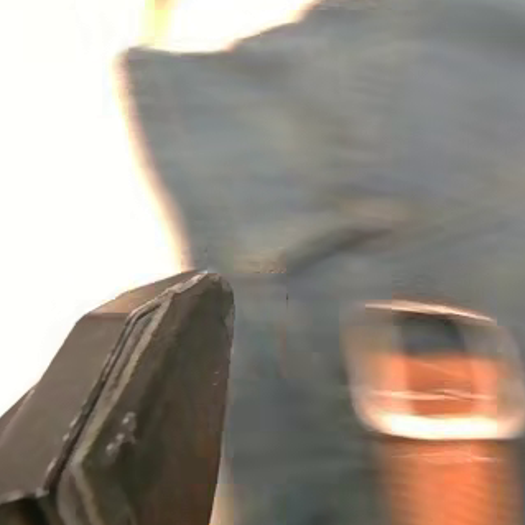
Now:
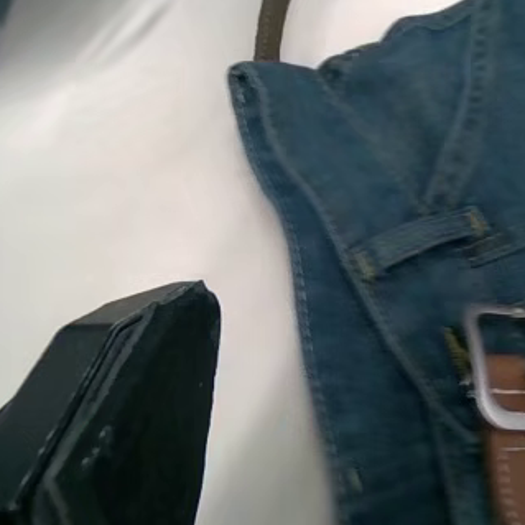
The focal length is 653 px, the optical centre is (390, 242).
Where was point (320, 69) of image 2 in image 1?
[219, 54]
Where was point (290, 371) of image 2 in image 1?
hidden
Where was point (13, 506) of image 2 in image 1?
on the gripper
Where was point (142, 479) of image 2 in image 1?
on the gripper
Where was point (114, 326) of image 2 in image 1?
on the gripper
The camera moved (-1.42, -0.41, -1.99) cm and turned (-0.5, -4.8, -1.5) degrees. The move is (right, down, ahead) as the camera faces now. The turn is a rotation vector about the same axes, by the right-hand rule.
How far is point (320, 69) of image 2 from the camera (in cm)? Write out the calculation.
Same point in image 1: (219, 54)
Lens distortion: small
Without the rotation = (219, 54) rotated by (0.5, 4.8, 1.5) degrees = (281, 48)
Disparity in x = 281 - 320 = -39 px
Pixels from centre = 281 - 390 = -109 px
Depth = (focal length * move right - pixels from centre * move ahead) / disparity = (653 * (-1.42) - (-109) * (-1.99)) / (-39) = (-927.26 - 216.91) / (-39) = -1144.17 / (-39) = 29.3 cm
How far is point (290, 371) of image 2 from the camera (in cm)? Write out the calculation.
Same point in image 1: hidden, so can't triangulate
Depth ~ 23.0 cm
